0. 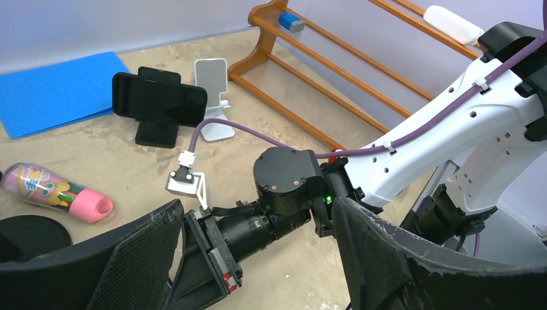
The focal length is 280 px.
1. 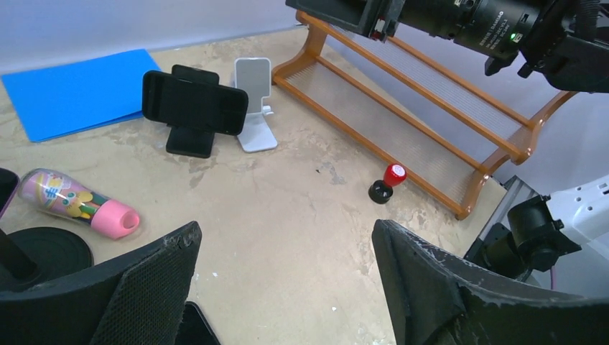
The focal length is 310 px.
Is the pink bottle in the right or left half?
Left
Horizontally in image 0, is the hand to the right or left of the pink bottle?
Right
